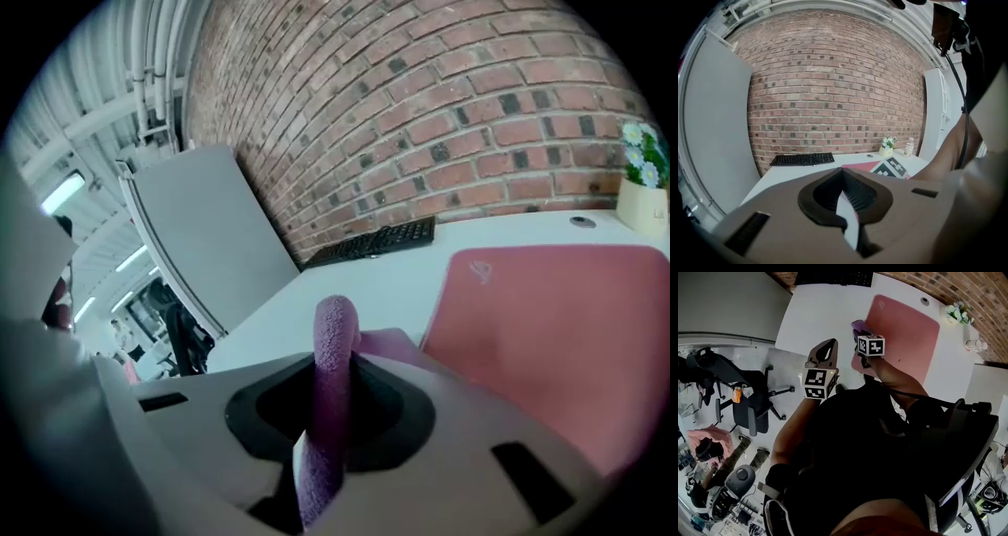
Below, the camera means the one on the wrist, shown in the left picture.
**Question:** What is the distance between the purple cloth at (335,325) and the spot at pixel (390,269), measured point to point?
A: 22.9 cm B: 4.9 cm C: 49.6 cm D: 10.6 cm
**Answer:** A

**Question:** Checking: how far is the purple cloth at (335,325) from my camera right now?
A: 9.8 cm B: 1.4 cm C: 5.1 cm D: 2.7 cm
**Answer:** A

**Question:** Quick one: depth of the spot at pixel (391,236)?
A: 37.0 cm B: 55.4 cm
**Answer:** A

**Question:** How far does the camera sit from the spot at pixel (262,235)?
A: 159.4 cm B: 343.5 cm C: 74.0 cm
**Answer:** C

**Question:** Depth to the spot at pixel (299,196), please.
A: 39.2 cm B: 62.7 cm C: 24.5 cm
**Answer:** B

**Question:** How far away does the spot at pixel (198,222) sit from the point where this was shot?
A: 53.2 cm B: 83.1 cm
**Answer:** A

